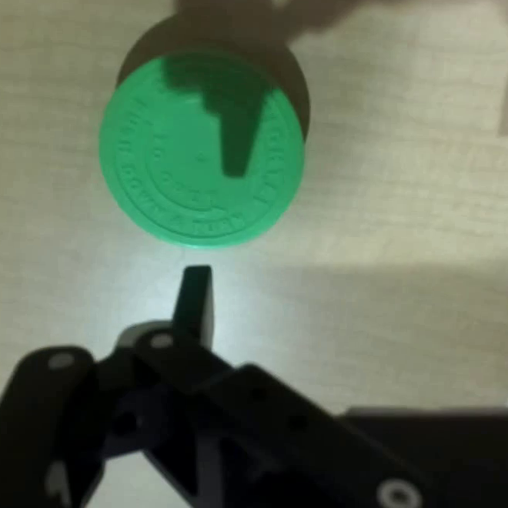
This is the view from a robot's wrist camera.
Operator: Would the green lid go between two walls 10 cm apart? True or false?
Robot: true
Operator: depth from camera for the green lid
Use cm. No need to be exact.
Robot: 19 cm
